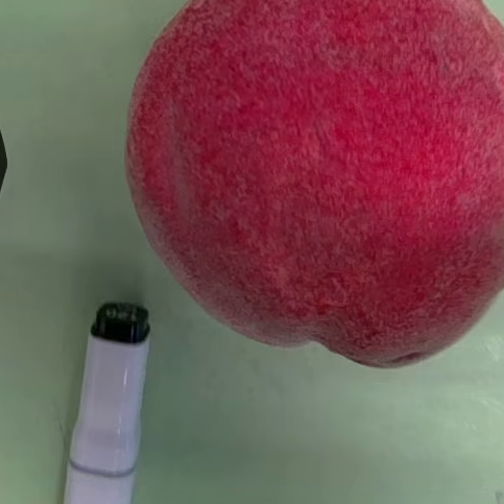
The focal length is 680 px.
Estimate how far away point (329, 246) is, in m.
0.087
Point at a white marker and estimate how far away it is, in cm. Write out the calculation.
Position in the image: (105, 437)
Edges: (78, 416), (139, 425)
Size in pixels = √((139 − 78)² + (425 − 416)²) = 62 px
Actual size ≈ 1.4 cm
Depth = focal length × actual size ÷ size in pixels = 680 × 1.4 ÷ 62 = 15.4 cm
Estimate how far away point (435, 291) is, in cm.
8.9
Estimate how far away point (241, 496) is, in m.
0.170
